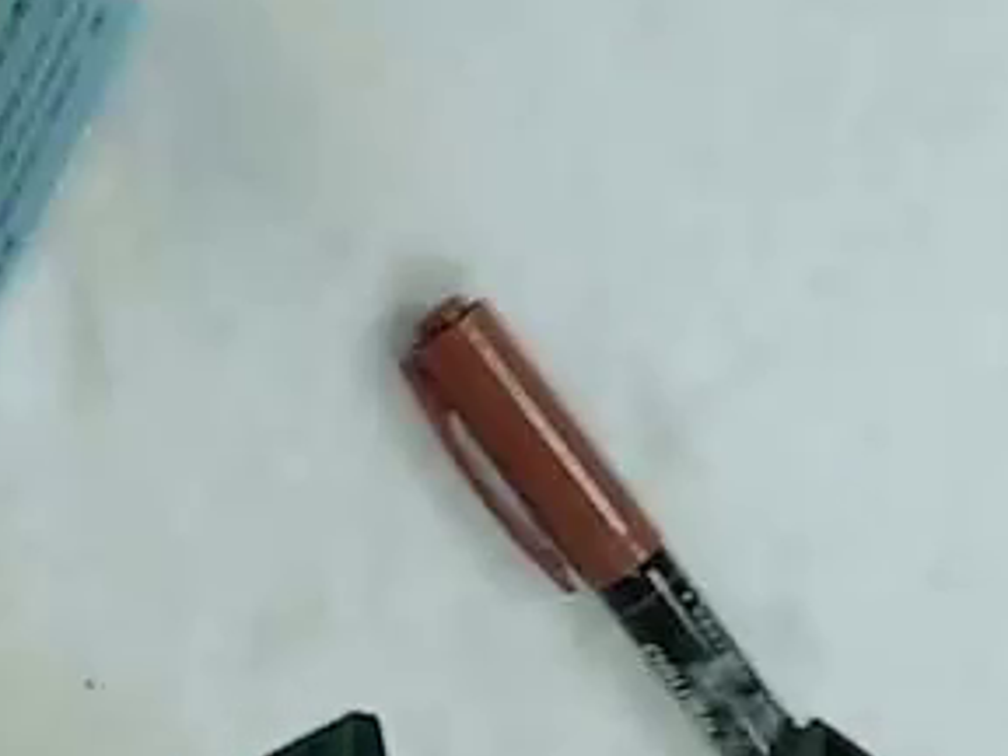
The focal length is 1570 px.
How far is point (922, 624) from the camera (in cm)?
23.4
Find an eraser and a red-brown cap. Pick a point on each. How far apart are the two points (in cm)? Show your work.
Eraser: pixel (33, 78), depth ≈ 20.4 cm
Red-brown cap: pixel (530, 463), depth ≈ 21.9 cm
Difference across the image ≈ 8.1 cm
Depth difference = 21.9 − 20.4 = 1.5 cm
Distance = √(difference across the image² + depth difference²) = √(8.1² + 1.5²) = 8.2 cm
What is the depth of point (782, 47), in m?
0.221
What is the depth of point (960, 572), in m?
0.234
